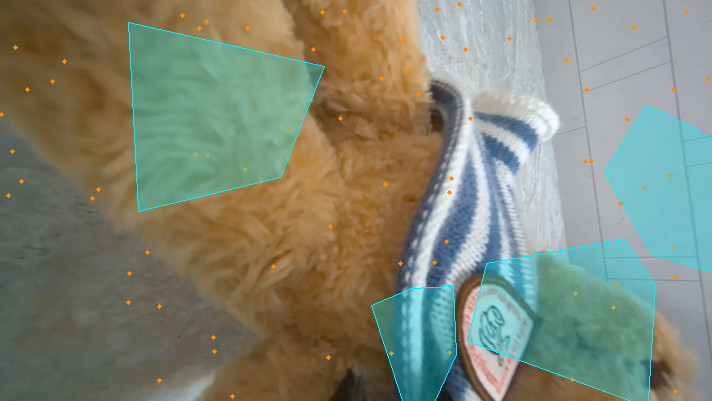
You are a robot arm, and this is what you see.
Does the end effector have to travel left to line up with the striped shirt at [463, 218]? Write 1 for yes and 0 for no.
0
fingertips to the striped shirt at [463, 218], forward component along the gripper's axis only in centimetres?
About 1.8 cm
